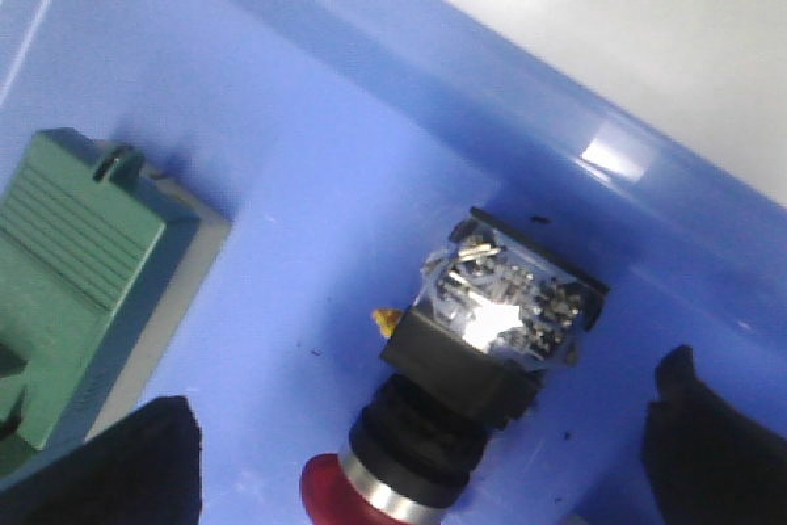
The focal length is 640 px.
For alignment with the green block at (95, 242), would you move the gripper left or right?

The answer is left.

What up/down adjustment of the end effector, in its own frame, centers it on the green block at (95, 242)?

Shift 3.2 centimetres up.

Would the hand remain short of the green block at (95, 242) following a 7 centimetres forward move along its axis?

no

